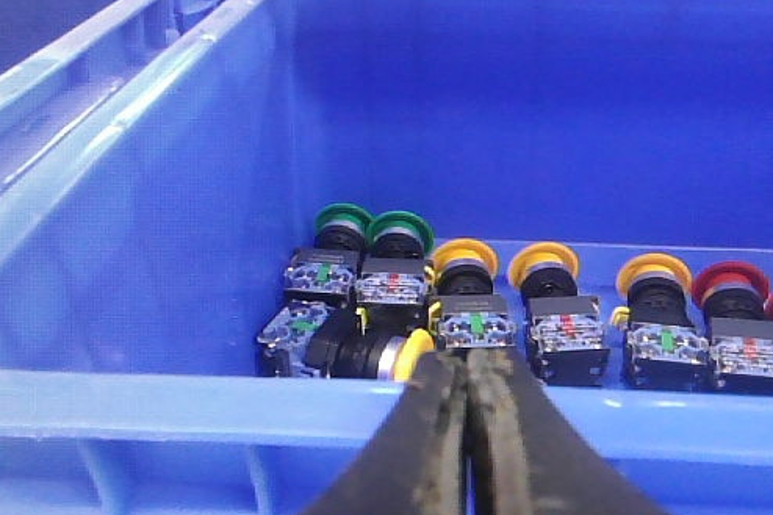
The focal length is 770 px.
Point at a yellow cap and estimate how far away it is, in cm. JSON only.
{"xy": [545, 252], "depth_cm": 41.3}
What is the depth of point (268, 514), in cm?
14.7
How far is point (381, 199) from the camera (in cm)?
46.3
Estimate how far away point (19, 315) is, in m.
0.18
